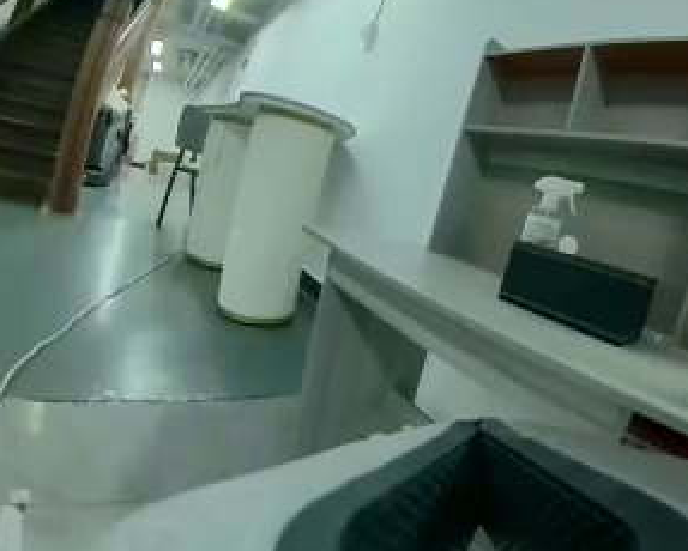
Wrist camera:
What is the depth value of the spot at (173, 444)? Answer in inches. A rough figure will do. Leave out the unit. 31
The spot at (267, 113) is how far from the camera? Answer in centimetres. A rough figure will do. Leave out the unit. 115
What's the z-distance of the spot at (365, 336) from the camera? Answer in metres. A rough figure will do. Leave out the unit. 0.86
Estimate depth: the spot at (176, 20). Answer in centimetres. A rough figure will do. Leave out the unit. 452
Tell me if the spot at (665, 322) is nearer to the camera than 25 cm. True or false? False.
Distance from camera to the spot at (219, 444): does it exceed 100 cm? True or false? False.
